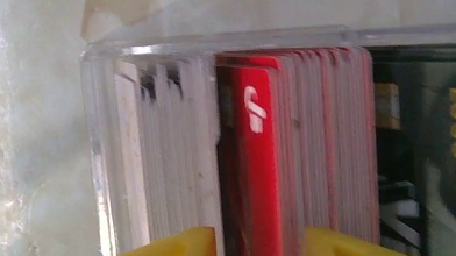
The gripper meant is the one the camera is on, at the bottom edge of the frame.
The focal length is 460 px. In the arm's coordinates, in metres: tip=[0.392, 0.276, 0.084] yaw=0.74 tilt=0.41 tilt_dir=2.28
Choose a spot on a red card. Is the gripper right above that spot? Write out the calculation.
Red card: pixel (255, 179)
Going straight down, the gripper lands at: (260, 238)
Gap right in the image ≈ -0.001 m
Gap up in the image ≈ 0.012 m
Image right, in the arm's axes = (cos(yaw), sin(yaw)) = (cos(0.74), sin(0.74)) = (0.738, 0.674)
Image up, in the arm's axes = (-sin(yaw), cos(yaw)) = (-0.674, 0.738)
Move = gap right · image right + gap up · image up = -0.001 · (0.738, 0.674) + 0.012 · (-0.674, 0.738) = (-0.009, 0.008) m
Goal = tip + move = (0.392, 0.276) + (-0.009, 0.008) = (0.383, 0.284) m
Distance to move = √((-0.009)² + 0.008²) = 0.012 m
Lined up (within 0.02 m)? 0.012 < 0.02, so yes
